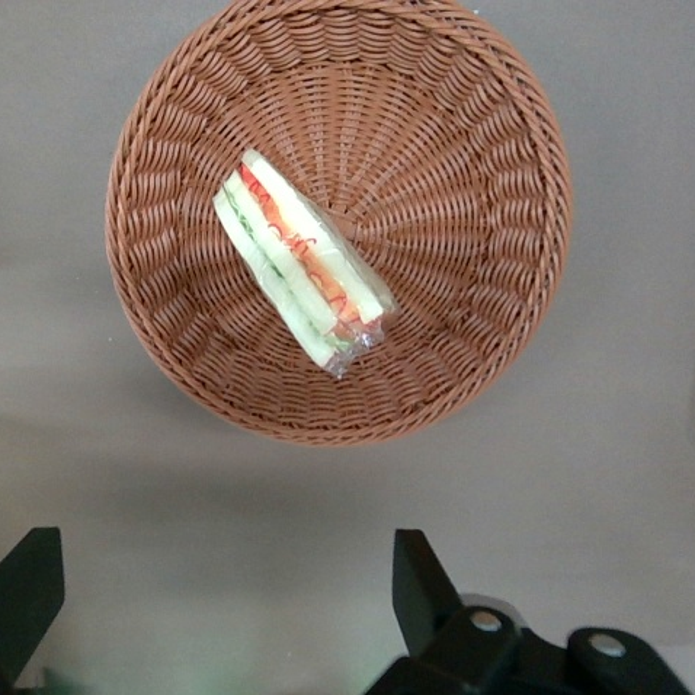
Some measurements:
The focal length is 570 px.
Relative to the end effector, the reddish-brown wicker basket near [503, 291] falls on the right.
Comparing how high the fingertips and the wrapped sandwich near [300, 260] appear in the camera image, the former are lower.
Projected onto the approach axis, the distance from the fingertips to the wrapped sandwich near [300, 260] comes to 17 centimetres.
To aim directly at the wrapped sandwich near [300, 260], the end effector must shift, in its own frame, up.
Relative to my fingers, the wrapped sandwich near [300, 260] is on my right.
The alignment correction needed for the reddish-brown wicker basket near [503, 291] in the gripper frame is 17 centimetres right and 6 centimetres up.
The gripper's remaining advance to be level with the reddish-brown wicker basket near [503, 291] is 23 centimetres.
